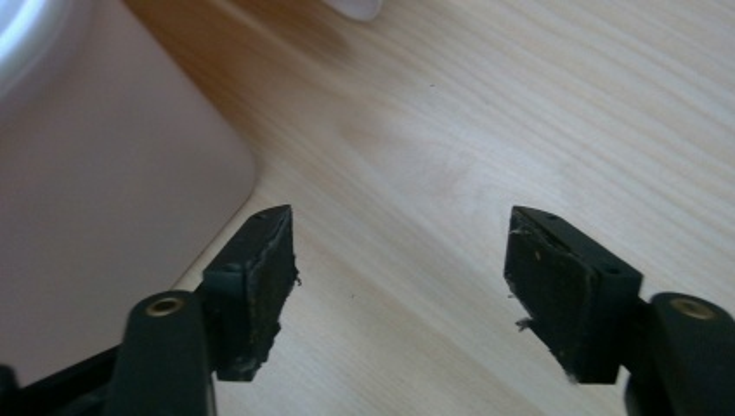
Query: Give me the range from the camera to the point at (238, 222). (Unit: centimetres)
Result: 18.7 centimetres
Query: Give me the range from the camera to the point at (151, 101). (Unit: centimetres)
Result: 9.9 centimetres
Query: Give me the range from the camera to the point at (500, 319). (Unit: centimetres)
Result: 17.4 centimetres
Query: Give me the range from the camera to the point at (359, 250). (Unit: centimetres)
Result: 18.3 centimetres
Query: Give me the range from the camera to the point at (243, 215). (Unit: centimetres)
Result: 18.8 centimetres
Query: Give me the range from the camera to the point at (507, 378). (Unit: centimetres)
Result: 16.9 centimetres
